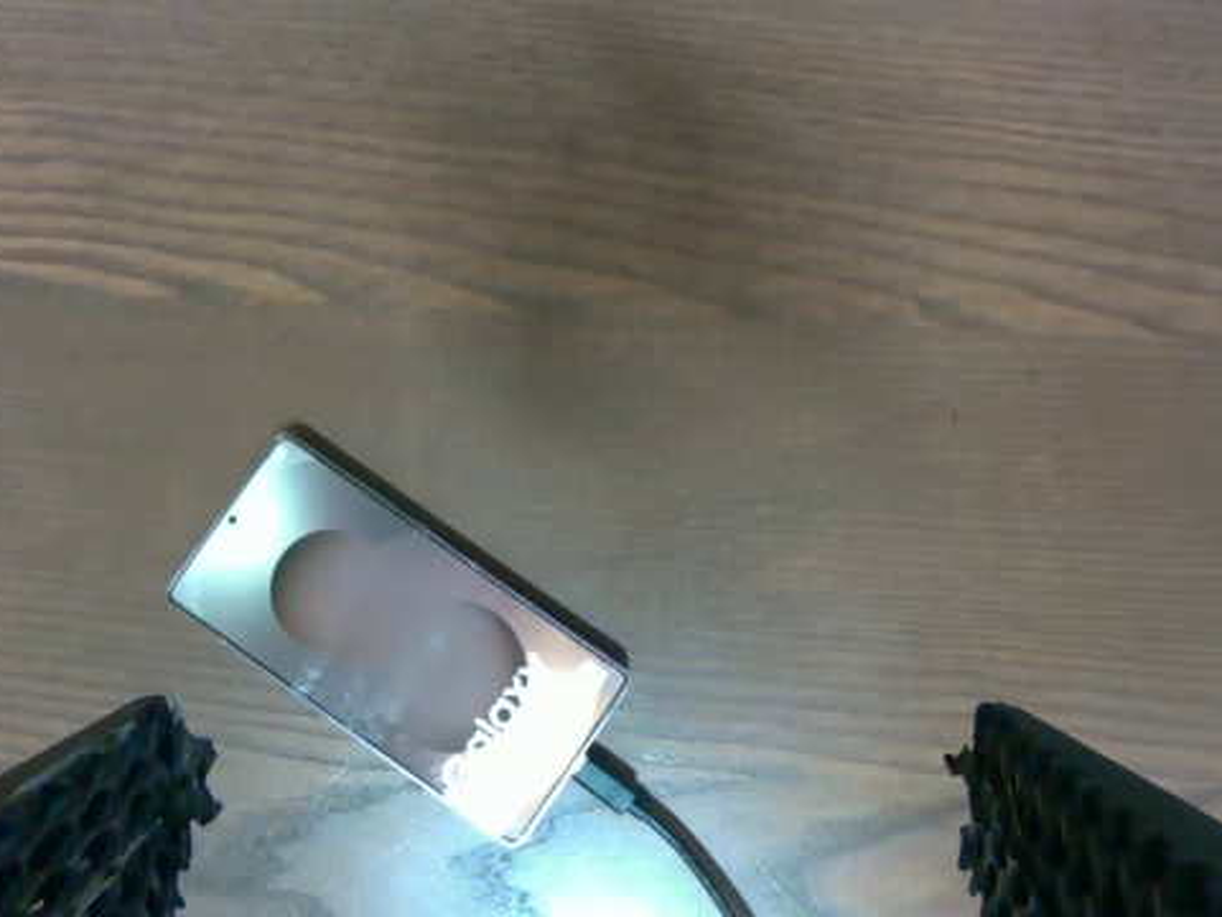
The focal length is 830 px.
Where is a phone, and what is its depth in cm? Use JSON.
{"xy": [403, 632], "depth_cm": 30.9}
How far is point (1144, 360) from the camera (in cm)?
34.1
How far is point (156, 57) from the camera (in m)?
0.341
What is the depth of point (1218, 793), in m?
0.322
